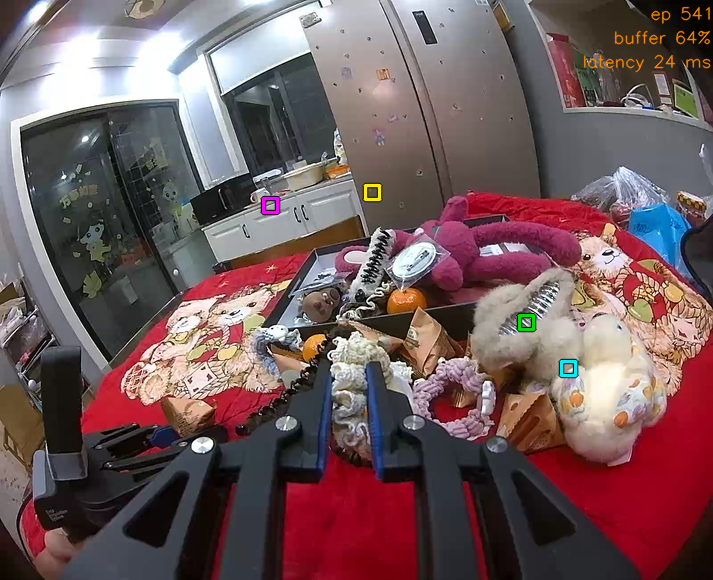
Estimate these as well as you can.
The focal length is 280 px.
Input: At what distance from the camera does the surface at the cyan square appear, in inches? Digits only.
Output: 5.2
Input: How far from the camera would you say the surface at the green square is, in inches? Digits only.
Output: 6.3
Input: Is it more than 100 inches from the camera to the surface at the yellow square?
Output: no
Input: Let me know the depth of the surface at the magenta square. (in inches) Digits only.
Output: 69.2
